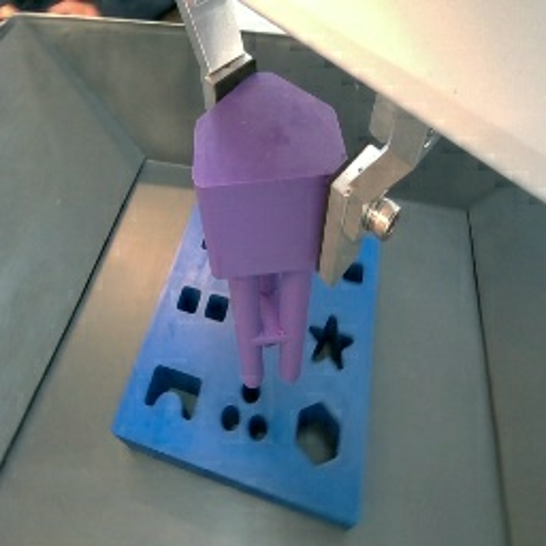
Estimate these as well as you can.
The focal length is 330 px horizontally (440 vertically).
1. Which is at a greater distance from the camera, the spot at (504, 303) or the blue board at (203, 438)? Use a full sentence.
Looking at the spot at (504, 303) and the blue board at (203, 438), the one further back is the spot at (504, 303).
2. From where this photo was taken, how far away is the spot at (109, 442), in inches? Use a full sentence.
The range from the camera to the spot at (109, 442) is 13.8 in.
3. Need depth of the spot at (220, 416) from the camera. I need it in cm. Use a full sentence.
In this image, the depth of the spot at (220, 416) is roughly 30.9 cm.
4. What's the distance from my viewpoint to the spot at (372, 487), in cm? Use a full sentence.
The camera is separated from the spot at (372, 487) by 32.5 cm.
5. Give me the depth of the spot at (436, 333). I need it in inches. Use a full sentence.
Seen from the camera, the spot at (436, 333) lies at a depth of 15.4 in.
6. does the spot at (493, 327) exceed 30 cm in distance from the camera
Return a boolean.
True
